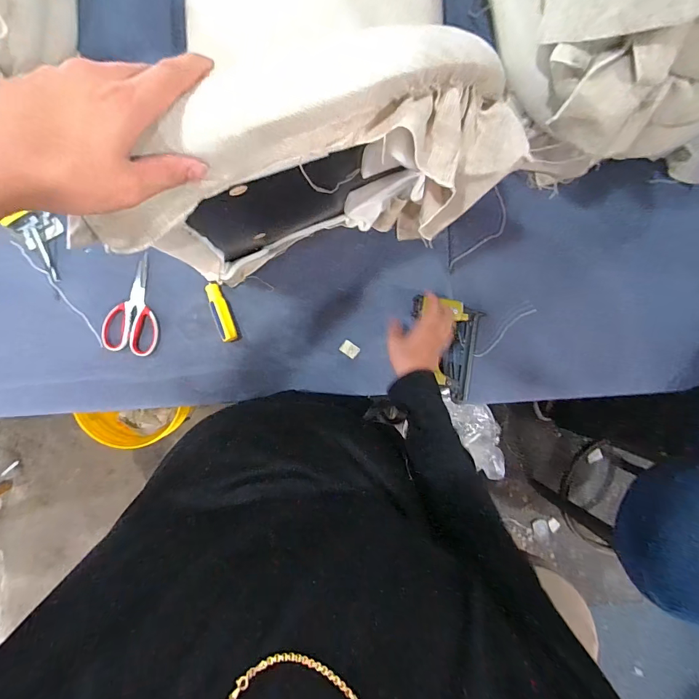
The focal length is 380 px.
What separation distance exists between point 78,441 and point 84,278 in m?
1.052

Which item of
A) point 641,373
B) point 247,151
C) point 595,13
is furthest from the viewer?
point 641,373

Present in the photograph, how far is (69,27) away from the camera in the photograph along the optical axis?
26.25 inches

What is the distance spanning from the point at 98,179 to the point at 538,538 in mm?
1748

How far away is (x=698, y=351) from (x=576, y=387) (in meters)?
0.285

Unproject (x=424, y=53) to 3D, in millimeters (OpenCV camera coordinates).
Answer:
(61, -241, 307)

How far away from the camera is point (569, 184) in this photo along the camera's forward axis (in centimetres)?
76.9

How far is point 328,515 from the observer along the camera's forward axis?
370 mm

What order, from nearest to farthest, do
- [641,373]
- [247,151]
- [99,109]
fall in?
[99,109], [247,151], [641,373]

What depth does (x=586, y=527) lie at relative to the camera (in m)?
1.322

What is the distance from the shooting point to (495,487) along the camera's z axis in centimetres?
157.9

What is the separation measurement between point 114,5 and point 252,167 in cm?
68.6

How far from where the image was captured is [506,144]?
1.390ft

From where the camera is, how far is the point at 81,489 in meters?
1.518

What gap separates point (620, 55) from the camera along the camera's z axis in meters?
0.460

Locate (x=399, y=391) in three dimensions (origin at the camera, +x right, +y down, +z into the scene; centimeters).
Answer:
(7.6, 6.5, 58.1)

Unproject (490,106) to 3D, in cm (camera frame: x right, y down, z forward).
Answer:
(15.3, -26.5, 41.0)

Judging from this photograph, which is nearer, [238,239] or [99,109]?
[99,109]

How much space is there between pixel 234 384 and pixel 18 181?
22.15 inches

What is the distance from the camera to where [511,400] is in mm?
878

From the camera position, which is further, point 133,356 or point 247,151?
point 133,356

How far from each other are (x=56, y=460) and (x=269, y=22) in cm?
163.3

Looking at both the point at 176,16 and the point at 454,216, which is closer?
the point at 454,216
